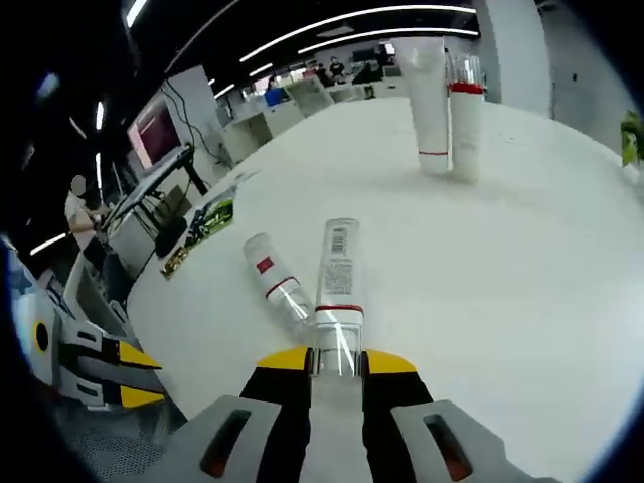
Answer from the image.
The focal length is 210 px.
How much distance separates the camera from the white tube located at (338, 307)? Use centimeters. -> Close to 11.3 cm.
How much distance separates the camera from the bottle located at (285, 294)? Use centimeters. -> Close to 15.1 cm.
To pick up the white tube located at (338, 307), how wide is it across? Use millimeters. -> Looks like 24 mm.
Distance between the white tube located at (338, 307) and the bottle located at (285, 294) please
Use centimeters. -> I'd say 5.4 cm.
